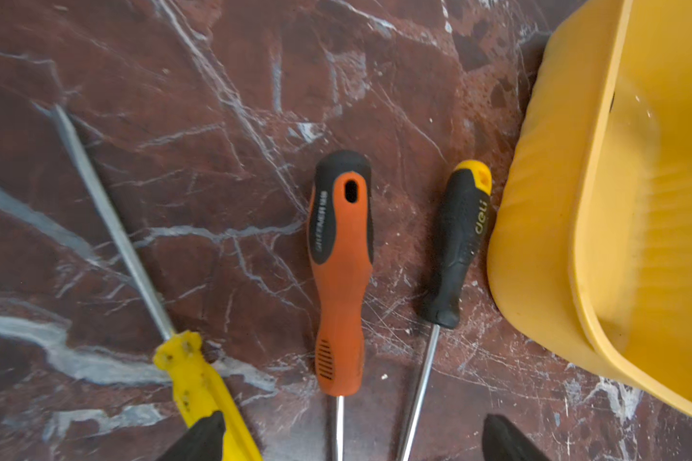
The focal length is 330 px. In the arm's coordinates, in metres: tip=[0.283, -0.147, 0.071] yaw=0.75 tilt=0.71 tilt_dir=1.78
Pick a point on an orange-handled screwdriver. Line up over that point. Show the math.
Orange-handled screwdriver: pixel (341, 215)
Spot straight below the gripper: (297, 380)
Error right in the image ≈ 0.010 m
Error up in the image ≈ 0.068 m
Image right, in the arm's axes = (cos(yaw), sin(yaw)) = (cos(0.75), sin(0.75)) = (0.732, 0.682)
Image up, in the arm's axes = (-sin(yaw), cos(yaw)) = (-0.682, 0.732)
Move = error right * image right + error up * image up = 0.010 * (0.732, 0.682) + 0.068 * (-0.682, 0.732) = (-0.039, 0.057) m
New position = tip + move = (0.283, -0.147) + (-0.039, 0.057) = (0.244, -0.090) m
Distance to move = sqrt((-0.039)^2 + 0.057^2) = 0.069 m
Lined up before the move (within 0.02 m)? 0.069 >= 0.02, so no
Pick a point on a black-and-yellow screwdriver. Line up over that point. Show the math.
Black-and-yellow screwdriver: pixel (460, 227)
Spot straight below the gripper: (297, 380)
Error right in the image ≈ 0.078 m
Error up in the image ≈ 0.068 m
Image right, in the arm's axes = (cos(yaw), sin(yaw)) = (cos(0.75), sin(0.75)) = (0.732, 0.682)
Image up, in the arm's axes = (-sin(yaw), cos(yaw)) = (-0.682, 0.732)
Move = error right * image right + error up * image up = 0.078 * (0.732, 0.682) + 0.068 * (-0.682, 0.732) = (0.011, 0.103) m
New position = tip + move = (0.283, -0.147) + (0.011, 0.103) = (0.294, -0.044) m
Distance to move = sqrt(0.011^2 + 0.103^2) = 0.104 m
Lined up before the move (within 0.02 m)? 0.104 >= 0.02, so no
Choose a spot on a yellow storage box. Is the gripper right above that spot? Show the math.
Yellow storage box: pixel (625, 251)
Spot straight below the gripper: (297, 380)
Error right in the image ≈ 0.257 m
Error up in the image ≈ 0.066 m
Image right, in the arm's axes = (cos(yaw), sin(yaw)) = (cos(0.75), sin(0.75)) = (0.732, 0.682)
Image up, in the arm's axes = (-sin(yaw), cos(yaw)) = (-0.682, 0.732)
Move = error right * image right + error up * image up = 0.257 * (0.732, 0.682) + 0.066 * (-0.682, 0.732) = (0.143, 0.224) m
New position = tip + move = (0.283, -0.147) + (0.143, 0.224) = (0.426, 0.077) m
Distance to move = sqrt(0.143^2 + 0.224^2) = 0.266 m
Lined up (within 0.02 m)? 0.266 >= 0.02, so no
